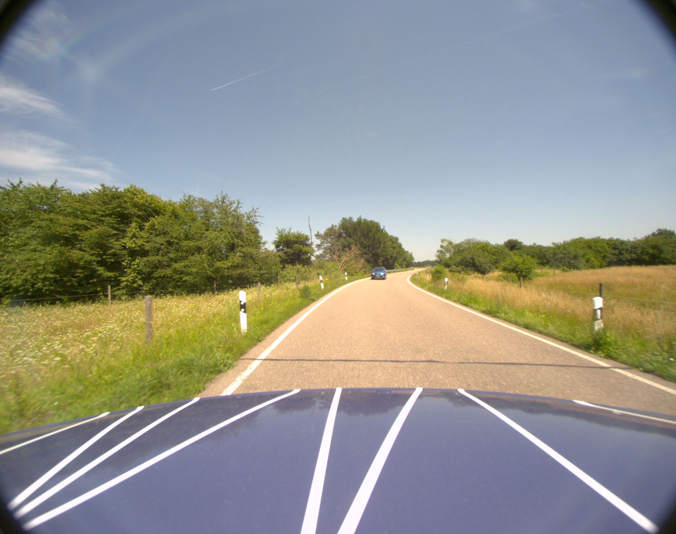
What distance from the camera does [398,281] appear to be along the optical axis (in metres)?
22.9

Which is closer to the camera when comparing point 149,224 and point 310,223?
point 149,224

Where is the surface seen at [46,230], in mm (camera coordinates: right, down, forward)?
(-21018, -2774, 17043)

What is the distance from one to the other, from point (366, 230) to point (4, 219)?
43.6 meters

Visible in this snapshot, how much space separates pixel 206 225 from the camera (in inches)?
955

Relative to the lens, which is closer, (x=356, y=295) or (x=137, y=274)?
(x=356, y=295)

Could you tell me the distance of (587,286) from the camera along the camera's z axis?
18317 mm

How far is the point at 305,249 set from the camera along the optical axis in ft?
97.6

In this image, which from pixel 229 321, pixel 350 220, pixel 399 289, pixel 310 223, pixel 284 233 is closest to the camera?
pixel 229 321

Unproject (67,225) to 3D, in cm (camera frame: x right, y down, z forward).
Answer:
(-2000, -322, 1745)

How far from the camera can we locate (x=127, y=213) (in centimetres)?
1893

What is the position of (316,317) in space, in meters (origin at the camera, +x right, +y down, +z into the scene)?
(-0.73, 1.53, 7.60)

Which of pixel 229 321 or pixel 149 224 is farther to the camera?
pixel 149 224

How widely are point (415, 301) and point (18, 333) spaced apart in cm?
1607

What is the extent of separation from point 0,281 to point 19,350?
15.6m

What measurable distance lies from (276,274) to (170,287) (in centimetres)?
961

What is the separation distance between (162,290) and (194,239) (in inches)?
201

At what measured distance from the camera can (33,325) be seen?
10.9 meters

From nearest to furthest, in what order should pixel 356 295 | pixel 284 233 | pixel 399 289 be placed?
pixel 356 295 < pixel 399 289 < pixel 284 233

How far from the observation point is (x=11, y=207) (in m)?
17.1

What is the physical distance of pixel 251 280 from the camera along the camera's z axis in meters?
24.6

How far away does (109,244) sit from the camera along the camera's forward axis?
59.3ft

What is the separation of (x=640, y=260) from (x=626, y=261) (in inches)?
90.0
